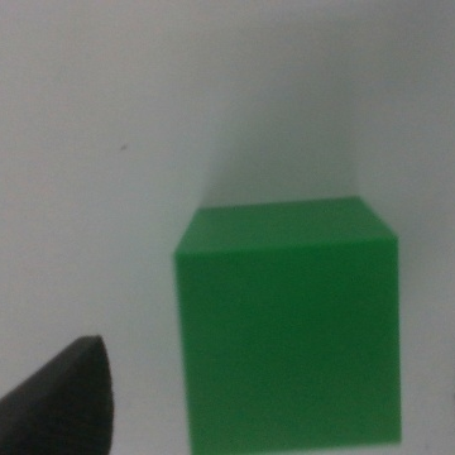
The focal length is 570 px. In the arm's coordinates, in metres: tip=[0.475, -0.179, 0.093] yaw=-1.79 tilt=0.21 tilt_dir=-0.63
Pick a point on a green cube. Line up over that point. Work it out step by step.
Green cube: pixel (290, 325)
Where the gripper would land: (283, 358)
Error right in the image ≈ 0.002 m
Error up in the image ≈ 0.008 m
Image right, in the arm's axes = (cos(yaw), sin(yaw)) = (cos(-1.79), sin(-1.79)) = (-0.217, -0.976)
Image up, in the arm's axes = (-sin(yaw), cos(yaw)) = (0.976, -0.217)
Move = error right × image right + error up × image up = 0.002 × (-0.217, -0.976) + 0.008 × (0.976, -0.217) = (0.007, -0.004) m
New position = tip + move = (0.475, -0.179) + (0.007, -0.004) = (0.482, -0.183) m
Distance to move = √(0.007² + (-0.004)²) = 0.008 m
Lined up to begin with (within 0.02 m)? 0.008 < 0.02, so yes
